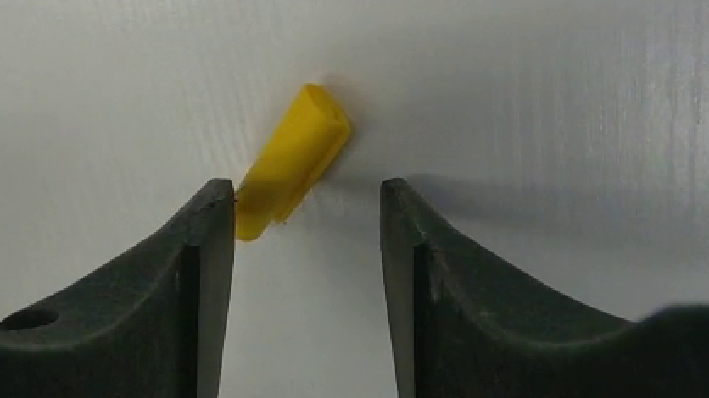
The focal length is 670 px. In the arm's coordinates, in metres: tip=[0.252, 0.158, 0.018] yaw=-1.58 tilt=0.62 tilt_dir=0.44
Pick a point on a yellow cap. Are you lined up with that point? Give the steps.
Yellow cap: at (294, 158)
Going straight down, the gripper lands at: (309, 188)
Gap right in the image: about -0.002 m
Gap up in the image: about 0.008 m
Image right, in the arm's axes = (cos(yaw), sin(yaw)) = (cos(-1.58), sin(-1.58)) = (-0.009, -1.000)
Image up, in the arm's axes = (-sin(yaw), cos(yaw)) = (1.000, -0.009)
Move = gap right * image right + gap up * image up = -0.002 * (-0.009, -1.000) + 0.008 * (1.000, -0.009) = (0.008, 0.002) m
New position = tip + move = (0.252, 0.158) + (0.008, 0.002) = (0.260, 0.160) m
Length of the move = sqrt(0.008^2 + 0.002^2) = 0.008 m
Lined up (within 0.02 m)? 0.008 < 0.02, so yes
